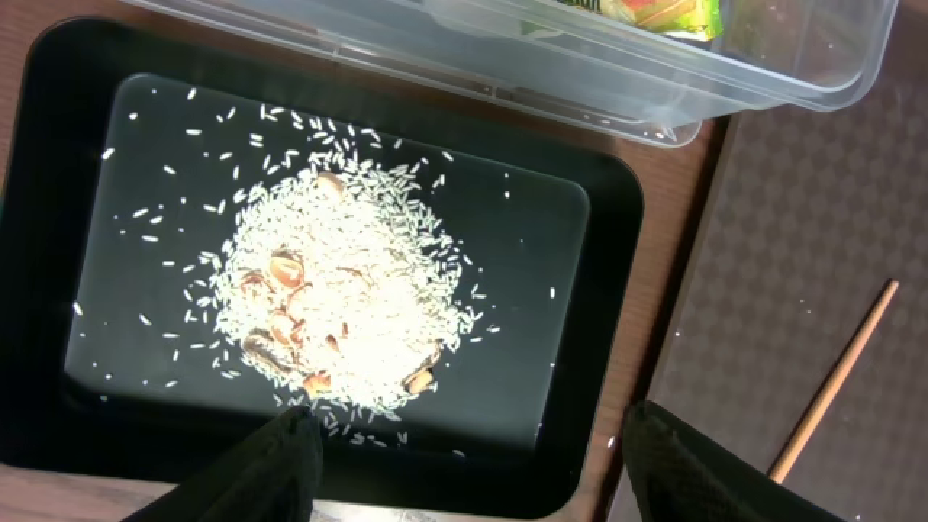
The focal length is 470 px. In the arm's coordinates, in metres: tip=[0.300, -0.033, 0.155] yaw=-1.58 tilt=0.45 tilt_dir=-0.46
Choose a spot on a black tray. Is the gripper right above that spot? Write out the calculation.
Black tray: pixel (139, 437)
Where the gripper would land: (404, 307)
Error right in the picture ≈ -0.130 m
Error up in the picture ≈ -0.061 m
Picture right, in the arm's axes = (cos(yaw), sin(yaw)) = (cos(-1.58), sin(-1.58)) = (-0.009, -1.000)
Picture up, in the arm's axes = (-sin(yaw), cos(yaw)) = (1.000, -0.009)
Move = error right × picture right + error up × picture up = -0.130 × (-0.009, -1.000) + (-0.061) × (1.000, -0.009) = (-0.060, 0.131) m
Goal = tip + move = (0.300, -0.033) + (-0.060, 0.131) = (0.240, 0.098) m
Length of the move = √((-0.060)² + 0.131²) = 0.144 m
Lined up (within 0.02 m)? 0.144 ≥ 0.02, so no
